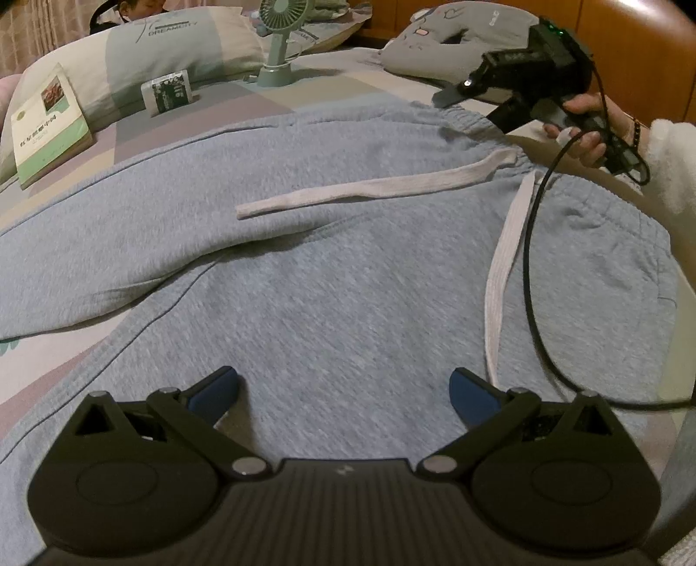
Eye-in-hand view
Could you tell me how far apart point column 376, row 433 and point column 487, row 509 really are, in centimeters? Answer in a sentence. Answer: Point column 376, row 433 and point column 487, row 509 sit about 9.0cm from each other.
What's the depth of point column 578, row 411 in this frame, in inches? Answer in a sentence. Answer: From the lens, point column 578, row 411 is about 2.6in away.
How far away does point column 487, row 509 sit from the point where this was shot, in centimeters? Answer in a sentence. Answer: Point column 487, row 509 sits 4.4cm from the camera.
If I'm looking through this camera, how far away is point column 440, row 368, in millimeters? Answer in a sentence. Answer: The camera is separated from point column 440, row 368 by 150mm.
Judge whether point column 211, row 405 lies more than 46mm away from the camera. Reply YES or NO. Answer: YES.
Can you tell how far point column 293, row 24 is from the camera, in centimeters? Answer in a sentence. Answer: From the viewpoint of this photo, point column 293, row 24 is 40.4cm away.
